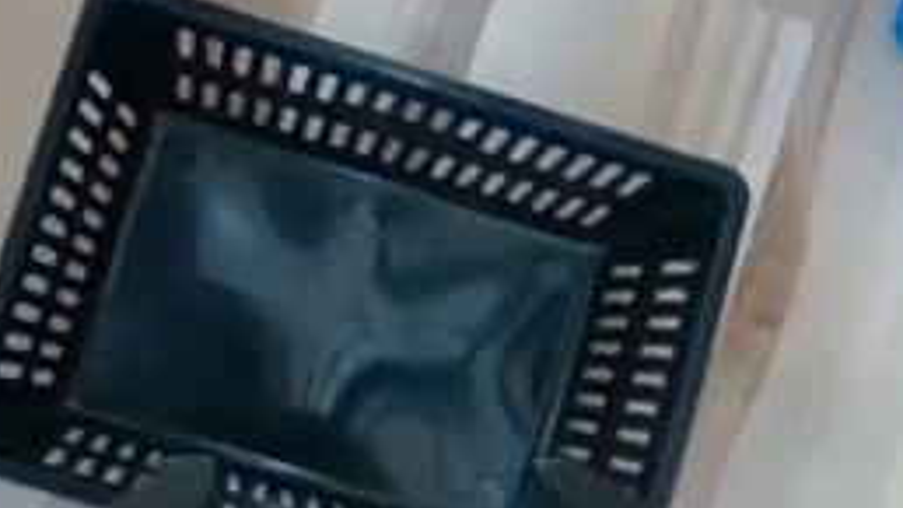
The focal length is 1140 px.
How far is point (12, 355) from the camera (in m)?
0.261
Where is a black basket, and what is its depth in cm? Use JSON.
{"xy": [362, 278], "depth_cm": 30.7}
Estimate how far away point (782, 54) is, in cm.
32.0
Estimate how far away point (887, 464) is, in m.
0.317
